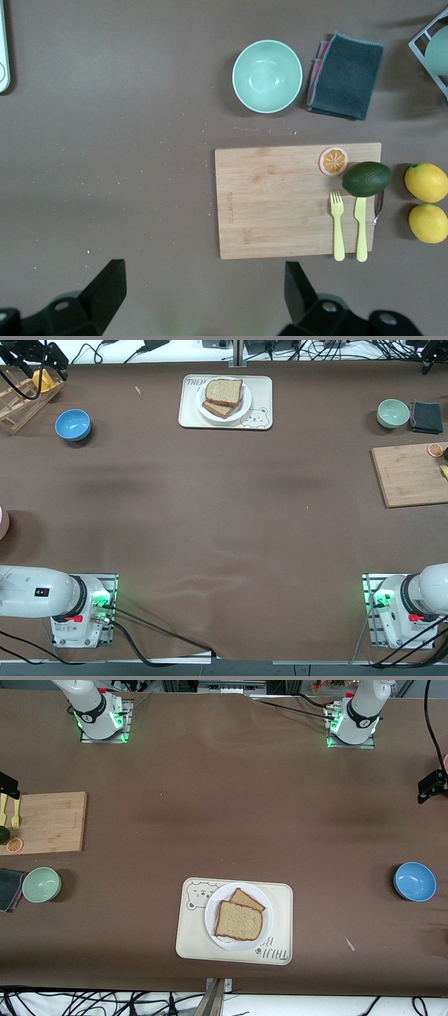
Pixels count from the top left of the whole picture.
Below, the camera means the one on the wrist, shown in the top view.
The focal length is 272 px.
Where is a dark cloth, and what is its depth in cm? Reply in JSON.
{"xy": [347, 75], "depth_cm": 49.5}
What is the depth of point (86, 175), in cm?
55.0
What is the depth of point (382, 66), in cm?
51.1
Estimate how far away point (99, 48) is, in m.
0.498
